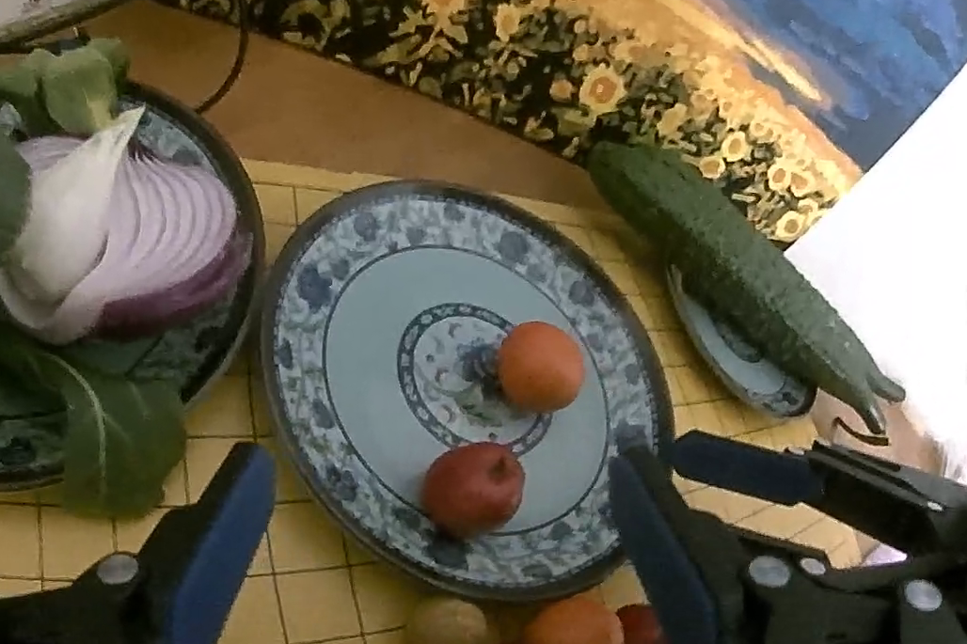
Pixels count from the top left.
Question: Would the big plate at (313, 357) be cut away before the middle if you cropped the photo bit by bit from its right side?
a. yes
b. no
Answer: b. no

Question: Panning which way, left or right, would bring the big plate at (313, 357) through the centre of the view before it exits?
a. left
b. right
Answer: a. left

